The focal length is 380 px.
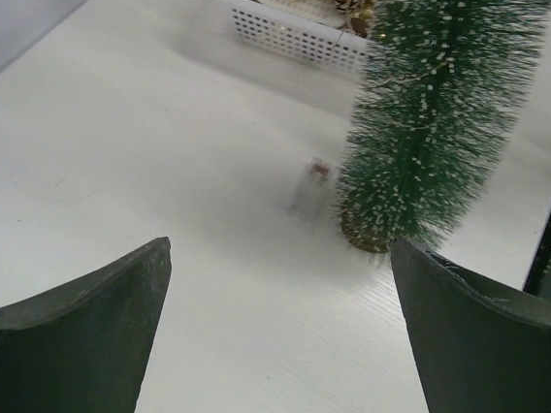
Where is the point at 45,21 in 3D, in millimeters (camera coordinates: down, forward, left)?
(-265, 541, 330)

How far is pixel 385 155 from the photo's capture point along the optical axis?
0.923ft

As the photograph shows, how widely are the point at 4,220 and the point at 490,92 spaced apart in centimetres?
49.3

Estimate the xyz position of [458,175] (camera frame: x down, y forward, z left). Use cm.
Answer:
(-2.2, 26.9, -13.2)

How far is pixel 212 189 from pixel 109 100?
19.0 centimetres

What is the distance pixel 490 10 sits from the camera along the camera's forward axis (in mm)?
198

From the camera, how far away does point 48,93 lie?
49.7 centimetres

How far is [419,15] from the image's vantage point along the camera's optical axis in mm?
209

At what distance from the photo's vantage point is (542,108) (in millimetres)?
523

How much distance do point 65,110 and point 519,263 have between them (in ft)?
1.95

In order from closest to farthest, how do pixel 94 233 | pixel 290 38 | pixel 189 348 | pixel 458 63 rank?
pixel 458 63, pixel 189 348, pixel 94 233, pixel 290 38

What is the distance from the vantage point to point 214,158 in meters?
0.47

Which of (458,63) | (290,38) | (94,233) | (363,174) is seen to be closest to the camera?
(458,63)

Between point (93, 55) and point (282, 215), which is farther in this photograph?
point (93, 55)

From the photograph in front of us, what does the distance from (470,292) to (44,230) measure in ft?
1.51

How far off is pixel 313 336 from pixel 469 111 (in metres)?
0.27

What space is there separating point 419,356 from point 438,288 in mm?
30

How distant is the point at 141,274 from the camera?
12.0 centimetres

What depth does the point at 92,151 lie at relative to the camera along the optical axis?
469 mm

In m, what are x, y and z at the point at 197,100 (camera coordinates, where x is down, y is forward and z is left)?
(-0.141, 0.501, 0.103)

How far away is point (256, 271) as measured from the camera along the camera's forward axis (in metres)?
0.42

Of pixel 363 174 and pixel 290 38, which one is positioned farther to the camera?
pixel 290 38

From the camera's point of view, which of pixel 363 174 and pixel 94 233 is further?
pixel 94 233
